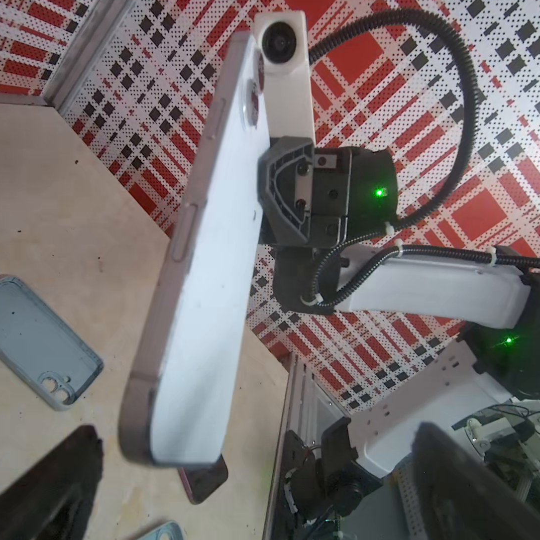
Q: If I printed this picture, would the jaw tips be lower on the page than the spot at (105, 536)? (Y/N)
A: N.
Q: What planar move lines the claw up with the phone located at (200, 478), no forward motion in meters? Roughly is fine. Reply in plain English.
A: Needs 0.07 m to the left and 0.33 m down to point at the phone located at (200, 478).
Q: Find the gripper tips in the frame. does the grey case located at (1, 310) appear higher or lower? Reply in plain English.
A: In the frame, the grey case located at (1, 310) appears higher than the gripper tips.
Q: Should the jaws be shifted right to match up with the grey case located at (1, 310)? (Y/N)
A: N
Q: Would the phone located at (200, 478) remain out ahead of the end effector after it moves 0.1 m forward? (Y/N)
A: Y
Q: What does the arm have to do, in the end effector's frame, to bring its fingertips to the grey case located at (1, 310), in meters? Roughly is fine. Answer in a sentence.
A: The TCP reaches the grey case located at (1, 310) after a tool-frame translation of 0.27 m to the left, 0.13 m down and 0.24 m forward.
